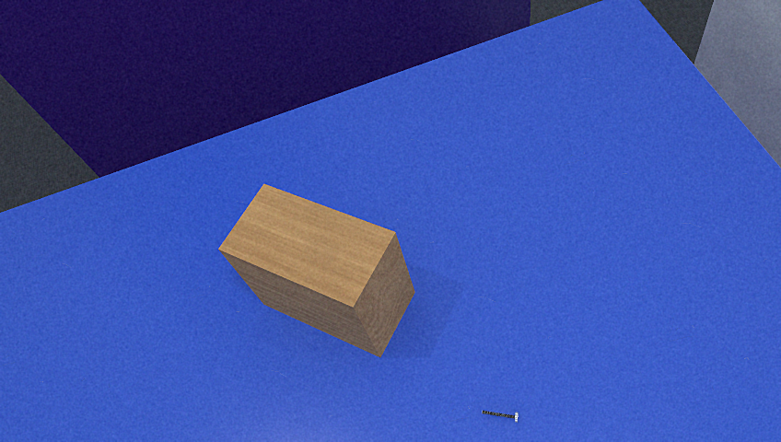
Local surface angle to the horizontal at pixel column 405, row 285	90°
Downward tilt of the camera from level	57°
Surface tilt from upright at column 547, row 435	90°
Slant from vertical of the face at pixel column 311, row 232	90°
